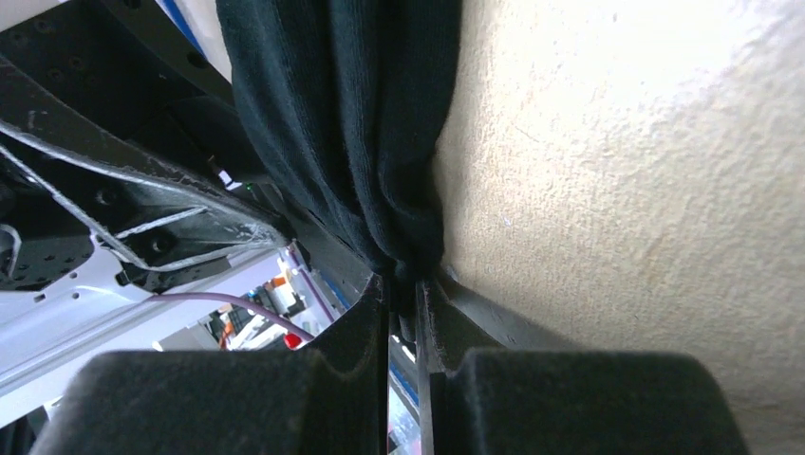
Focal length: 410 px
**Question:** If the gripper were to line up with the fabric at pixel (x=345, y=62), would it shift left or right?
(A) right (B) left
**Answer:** B

